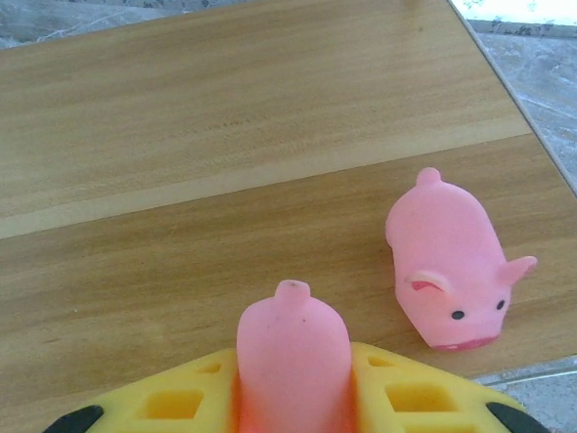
[INFO] camera-to-shelf at (220, 219) distance: 139 mm.
[INFO] the pink pig at (290, 341) z distance from camera: 75 mm.
[INFO] depth to the spot at pixel (331, 76): 169 mm.
[INFO] farther one between the spot at pixel (88, 30) and the spot at pixel (252, 268): The spot at pixel (88, 30).
[INFO] the spot at pixel (537, 428) camera range: 56 mm.
[INFO] depth at the spot at pixel (382, 62): 171 mm.
[INFO] the shelf at (220, 219)–the pink pig at (290, 341) distance: 73 mm.
